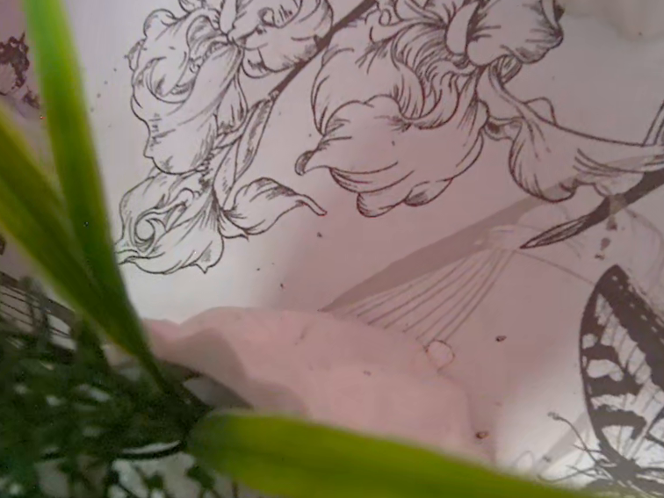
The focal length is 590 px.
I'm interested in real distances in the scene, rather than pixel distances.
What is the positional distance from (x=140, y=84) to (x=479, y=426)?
165mm

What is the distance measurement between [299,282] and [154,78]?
9.4 cm

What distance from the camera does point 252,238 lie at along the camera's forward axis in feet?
0.646

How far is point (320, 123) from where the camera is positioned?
0.192 metres

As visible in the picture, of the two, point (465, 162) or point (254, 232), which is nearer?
point (465, 162)

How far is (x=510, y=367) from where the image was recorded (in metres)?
0.157

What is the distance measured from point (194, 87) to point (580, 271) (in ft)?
0.466

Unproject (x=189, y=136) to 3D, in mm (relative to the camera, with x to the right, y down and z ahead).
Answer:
(-50, -36, 213)

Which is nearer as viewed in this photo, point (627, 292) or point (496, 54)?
point (627, 292)

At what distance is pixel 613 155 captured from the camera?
0.506 ft

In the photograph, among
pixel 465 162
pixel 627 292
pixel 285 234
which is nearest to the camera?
pixel 627 292

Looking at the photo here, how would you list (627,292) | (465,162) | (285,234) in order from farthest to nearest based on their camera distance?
(285,234) → (465,162) → (627,292)

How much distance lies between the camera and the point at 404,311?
172mm

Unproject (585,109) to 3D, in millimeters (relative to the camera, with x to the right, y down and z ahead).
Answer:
(68, -34, 159)

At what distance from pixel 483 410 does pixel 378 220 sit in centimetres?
6.0

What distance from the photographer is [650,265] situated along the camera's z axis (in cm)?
14.7

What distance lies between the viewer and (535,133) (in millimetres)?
164

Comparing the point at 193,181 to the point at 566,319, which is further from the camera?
the point at 193,181

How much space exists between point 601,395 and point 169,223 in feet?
0.484

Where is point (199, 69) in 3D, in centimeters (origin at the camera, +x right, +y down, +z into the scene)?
(-4.7, -5.8, 21.6)

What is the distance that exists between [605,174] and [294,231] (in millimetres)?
92

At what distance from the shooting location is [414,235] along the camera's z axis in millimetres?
174

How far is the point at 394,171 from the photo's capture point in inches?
7.04
